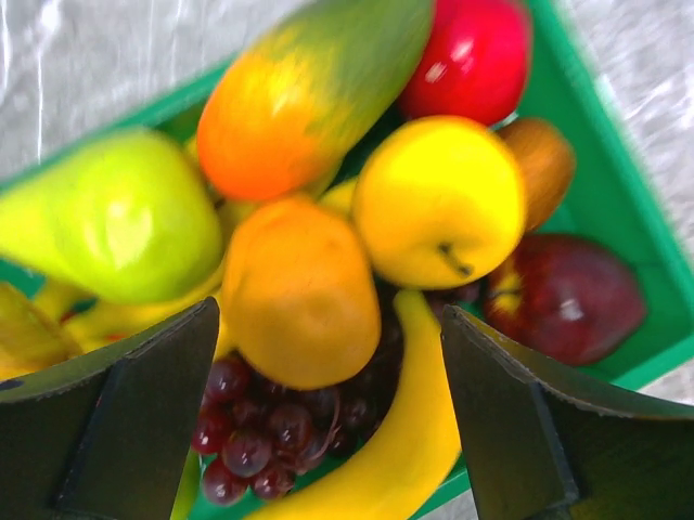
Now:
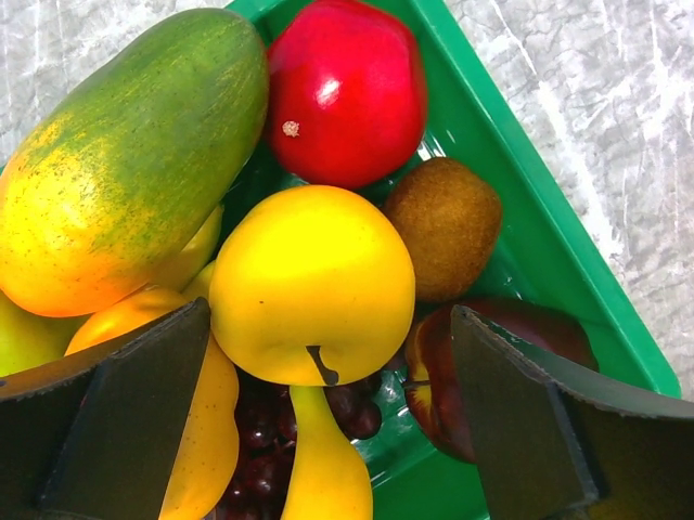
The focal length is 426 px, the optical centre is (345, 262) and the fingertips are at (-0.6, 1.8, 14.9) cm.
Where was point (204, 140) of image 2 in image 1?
[392, 61]
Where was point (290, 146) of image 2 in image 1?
[426, 91]
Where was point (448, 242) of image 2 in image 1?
[534, 182]
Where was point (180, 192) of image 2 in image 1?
[367, 101]
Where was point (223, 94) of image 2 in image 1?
[411, 29]
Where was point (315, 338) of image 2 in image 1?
[450, 236]
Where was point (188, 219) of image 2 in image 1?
[364, 125]
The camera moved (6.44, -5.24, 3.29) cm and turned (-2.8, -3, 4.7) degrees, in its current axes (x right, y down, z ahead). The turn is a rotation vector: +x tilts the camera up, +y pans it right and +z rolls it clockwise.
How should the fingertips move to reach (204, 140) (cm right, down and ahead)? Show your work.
Same point in image 1: (392, 61)
Lens distortion: small
Corrected for the turn = (392, 61) rotated by (2.8, 3, -4.7) degrees = (398, 29)
Shift in x = 398 − 204 = 194 px
Pixels from centre = 398 − 345 = 53 px
Depth = (focal length × move right − pixels from centre × move ahead) ÷ shift = (426 × 6.44 − 53 × 3.29) ÷ 194 = (2743.44 − 174.37) ÷ 194 = 2569.07 ÷ 194 = 13.2 cm
Right of the camera = (x − centre x) × depth ÷ focal length = (204 − 345) × 13.2 ÷ 426 = -4.4 cm
Down from the camera = (y − centre y) × depth ÷ focal length = (140 − 262) × 13.2 ÷ 426 = -3.8 cm
From the fingertips = (right, down, depth) − fingertips = (-4.4, -3.8, 13.2) − (-0.6, 1.8, 14.9) = (-3.8, -5.6, -1.7) cm
Is that point where the fingertips would close? no
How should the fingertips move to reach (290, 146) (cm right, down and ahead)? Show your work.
Same point in image 1: (426, 91)
Lens distortion: small
Corrected for the turn = (426, 91) rotated by (2.8, 3, -4.7) degrees = (436, 57)
Shift in x = 436 − 290 = 146 px
Pixels from centre = 436 − 345 = 91 px
Depth = (focal length × move right − pixels from centre × move ahead) ÷ shift = (426 × 6.44 − 91 × 3.29) ÷ 146 = (2743.44 − 299.39) ÷ 146 = 2444.05 ÷ 146 = 16.7 cm
Right of the camera = (x − centre x) × depth ÷ focal length = (290 − 345) × 16.7 ÷ 426 = -2.2 cm
Down from the camera = (y − centre y) × depth ÷ focal length = (146 − 262) × 16.7 ÷ 426 = -4.5 cm
From the fingertips = (right, down, depth) − fingertips = (-2.2, -4.5, 16.7) − (-0.6, 1.8, 14.9) = (-1.6, -6.3, 1.8) cm
Is that point where the fingertips would close? no
